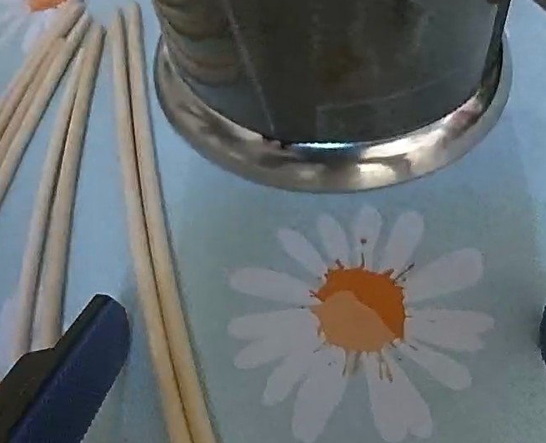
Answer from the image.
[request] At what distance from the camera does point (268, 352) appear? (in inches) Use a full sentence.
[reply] The distance from the camera to point (268, 352) is 4.6 inches.
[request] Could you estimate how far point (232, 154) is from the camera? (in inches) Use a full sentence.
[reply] The z-distance from the camera to point (232, 154) is 5.6 inches.
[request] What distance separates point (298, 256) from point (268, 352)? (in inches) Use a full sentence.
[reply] The actual distance between point (298, 256) and point (268, 352) is close to 1.0 inches.
